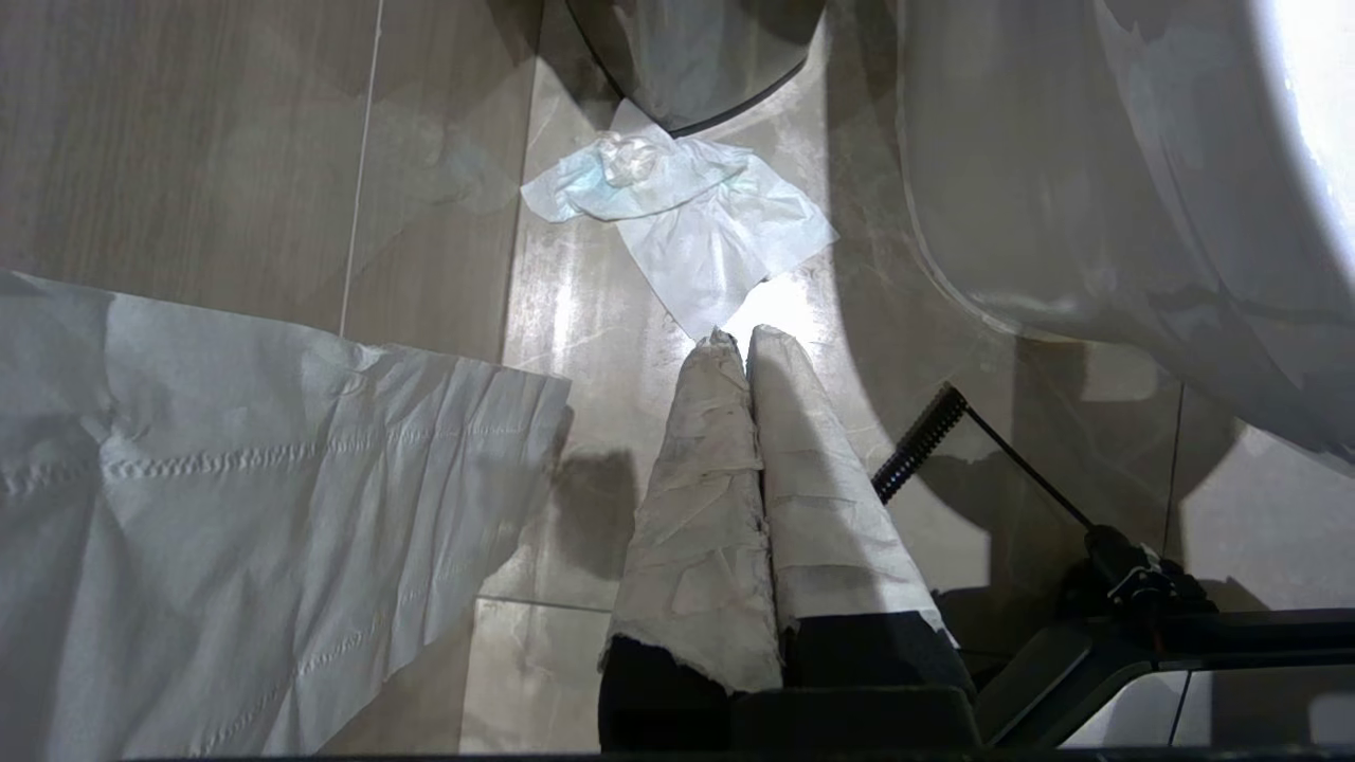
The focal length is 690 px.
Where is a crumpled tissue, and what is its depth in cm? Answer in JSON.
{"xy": [687, 207], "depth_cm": 61.1}
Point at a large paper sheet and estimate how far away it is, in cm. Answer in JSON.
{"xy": [244, 509], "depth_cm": 11.9}
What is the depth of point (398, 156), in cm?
38.5
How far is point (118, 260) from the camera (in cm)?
21.6
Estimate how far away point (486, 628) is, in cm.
62.3
